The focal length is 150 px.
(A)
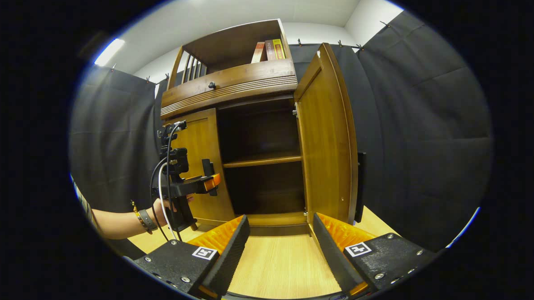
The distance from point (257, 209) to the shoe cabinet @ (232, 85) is 25 inches.
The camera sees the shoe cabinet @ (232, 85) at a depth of 18 inches.
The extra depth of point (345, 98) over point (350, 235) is 2 inches.
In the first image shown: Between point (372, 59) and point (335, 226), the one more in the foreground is point (335, 226).
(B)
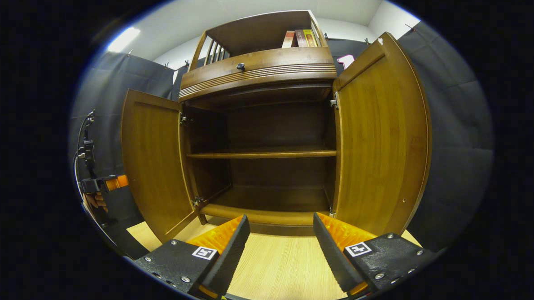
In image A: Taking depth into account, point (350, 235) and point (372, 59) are 58 inches apart.
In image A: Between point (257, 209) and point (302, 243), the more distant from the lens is point (257, 209).
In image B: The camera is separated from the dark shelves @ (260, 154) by 18 inches.
